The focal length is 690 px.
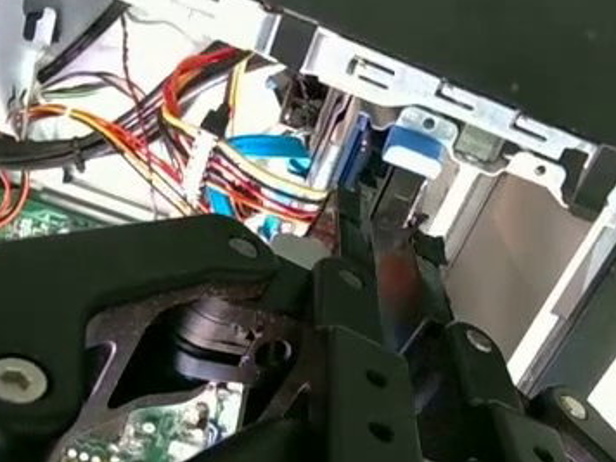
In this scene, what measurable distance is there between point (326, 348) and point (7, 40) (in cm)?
25.2

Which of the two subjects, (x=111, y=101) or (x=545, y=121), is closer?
(x=545, y=121)

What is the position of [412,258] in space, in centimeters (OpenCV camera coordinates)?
(2.4, 0.6, 15.3)

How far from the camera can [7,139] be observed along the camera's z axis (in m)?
0.298

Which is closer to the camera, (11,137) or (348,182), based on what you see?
(348,182)

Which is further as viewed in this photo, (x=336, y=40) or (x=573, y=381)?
(x=573, y=381)

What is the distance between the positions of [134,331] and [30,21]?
0.779 feet

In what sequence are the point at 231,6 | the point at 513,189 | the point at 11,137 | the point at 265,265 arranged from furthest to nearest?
the point at 513,189
the point at 11,137
the point at 231,6
the point at 265,265

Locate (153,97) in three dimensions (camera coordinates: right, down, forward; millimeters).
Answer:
(-66, -56, 302)

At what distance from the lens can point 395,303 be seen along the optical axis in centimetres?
14.7

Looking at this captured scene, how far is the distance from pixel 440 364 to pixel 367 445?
5.0cm

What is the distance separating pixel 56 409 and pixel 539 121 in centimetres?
15.5

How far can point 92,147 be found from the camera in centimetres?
31.0

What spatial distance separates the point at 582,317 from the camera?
8.01 inches

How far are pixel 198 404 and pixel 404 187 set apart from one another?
258mm

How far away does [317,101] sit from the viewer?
0.327m

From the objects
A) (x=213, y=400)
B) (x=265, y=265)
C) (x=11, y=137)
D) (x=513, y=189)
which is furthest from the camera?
(x=213, y=400)

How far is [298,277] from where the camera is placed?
0.399 feet

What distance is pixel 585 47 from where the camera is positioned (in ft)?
0.570

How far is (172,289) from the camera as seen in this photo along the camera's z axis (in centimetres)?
9.7

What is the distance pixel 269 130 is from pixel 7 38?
128mm

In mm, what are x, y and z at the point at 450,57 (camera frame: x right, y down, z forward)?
(36, -43, 176)

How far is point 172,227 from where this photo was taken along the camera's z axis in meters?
0.110
